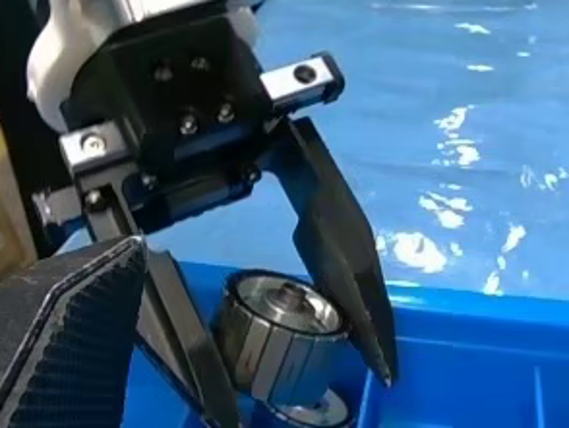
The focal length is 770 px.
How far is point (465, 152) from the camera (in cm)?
46.9
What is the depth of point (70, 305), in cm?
7.7
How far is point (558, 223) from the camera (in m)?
0.403
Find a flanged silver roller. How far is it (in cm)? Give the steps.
Pixel: (279, 334)
Endpoints: (215, 318), (336, 359)
Apparent size = sqrt((336 - 215)**2 + (359 - 318)**2) = 128 px
True size ~ 3.0 cm
Depth = focal length * true size / apparent size = 770 * 3.0 / 128 = 18.0 cm
